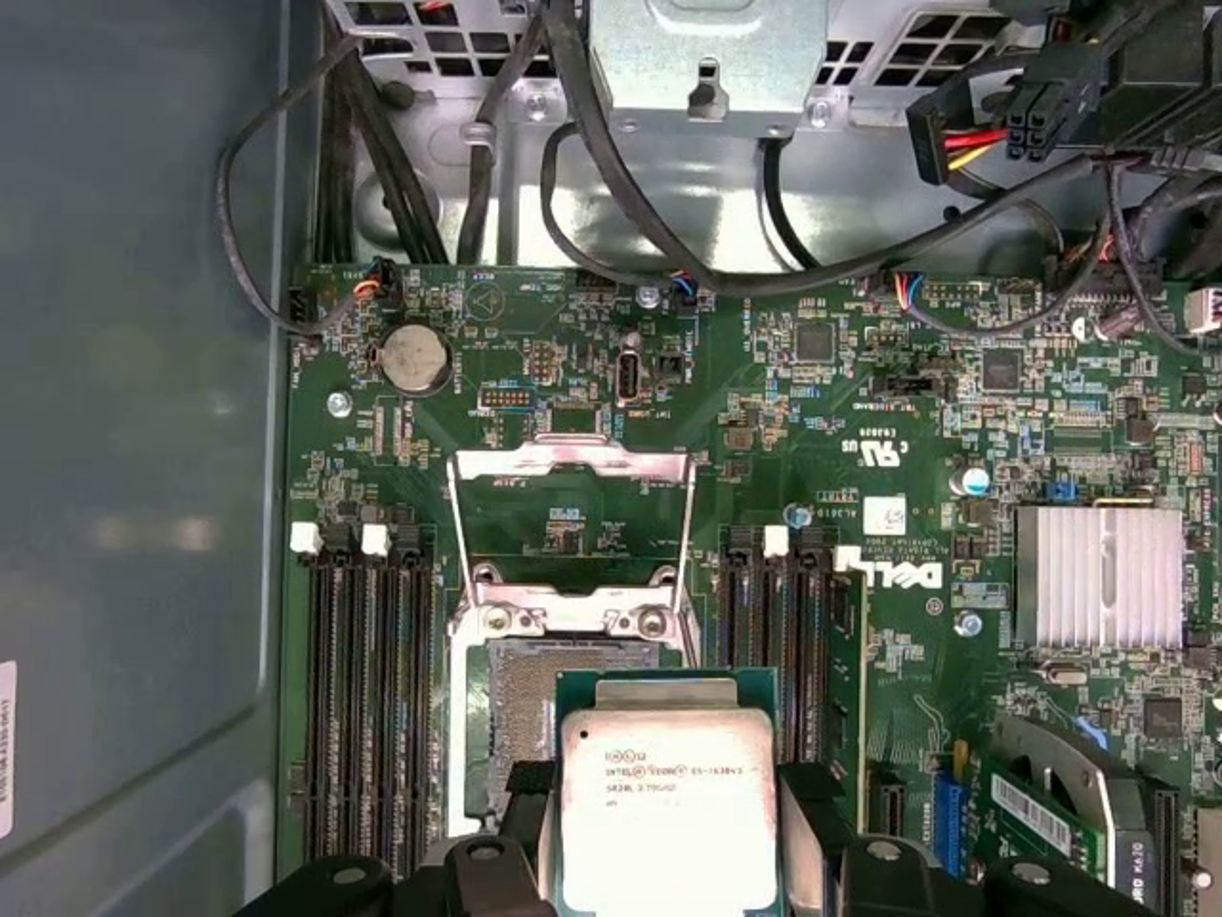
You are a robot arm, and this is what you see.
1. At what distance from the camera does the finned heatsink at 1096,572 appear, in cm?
22.0 centimetres.
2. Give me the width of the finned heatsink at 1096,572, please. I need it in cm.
4.6 centimetres.
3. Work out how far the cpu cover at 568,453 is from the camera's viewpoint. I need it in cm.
22.9 centimetres.
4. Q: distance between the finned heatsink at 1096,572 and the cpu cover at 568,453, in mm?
160 millimetres.
